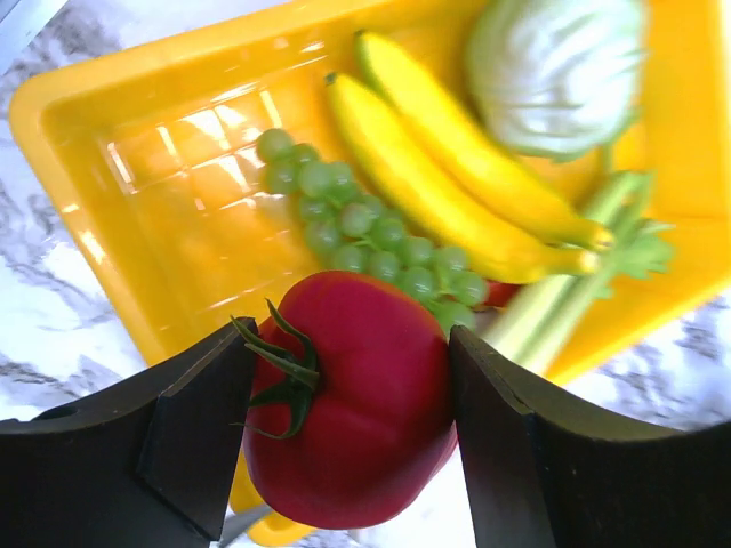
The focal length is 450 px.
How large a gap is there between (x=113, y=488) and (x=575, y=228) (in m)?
0.23

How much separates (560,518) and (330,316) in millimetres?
82

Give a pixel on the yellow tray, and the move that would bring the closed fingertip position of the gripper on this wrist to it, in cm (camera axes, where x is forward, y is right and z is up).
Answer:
(171, 171), offset (9.1, -10.0, 7.7)

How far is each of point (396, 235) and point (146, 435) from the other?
0.580 ft

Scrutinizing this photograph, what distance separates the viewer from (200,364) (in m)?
0.10

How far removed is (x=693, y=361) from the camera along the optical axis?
16.12 inches

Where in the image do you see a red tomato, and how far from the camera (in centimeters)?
(366, 411), 11.9 centimeters

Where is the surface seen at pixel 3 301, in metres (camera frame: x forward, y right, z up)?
(0.230, -0.190, -0.012)

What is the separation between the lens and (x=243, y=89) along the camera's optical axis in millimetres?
242

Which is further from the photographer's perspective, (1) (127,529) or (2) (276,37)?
(2) (276,37)

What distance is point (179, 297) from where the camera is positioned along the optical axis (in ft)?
0.83

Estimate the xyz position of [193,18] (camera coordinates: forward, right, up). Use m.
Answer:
(0.231, -0.091, 0.136)

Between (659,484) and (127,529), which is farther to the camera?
(127,529)

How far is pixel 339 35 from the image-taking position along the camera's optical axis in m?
0.22

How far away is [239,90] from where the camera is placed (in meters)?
0.24

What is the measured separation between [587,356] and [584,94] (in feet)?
0.52

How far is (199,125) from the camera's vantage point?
0.24 metres

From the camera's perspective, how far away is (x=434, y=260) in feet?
0.77

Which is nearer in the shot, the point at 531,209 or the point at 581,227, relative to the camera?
the point at 581,227

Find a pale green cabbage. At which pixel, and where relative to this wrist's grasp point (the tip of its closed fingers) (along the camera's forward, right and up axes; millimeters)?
(560, 69), offset (52, 94, 114)
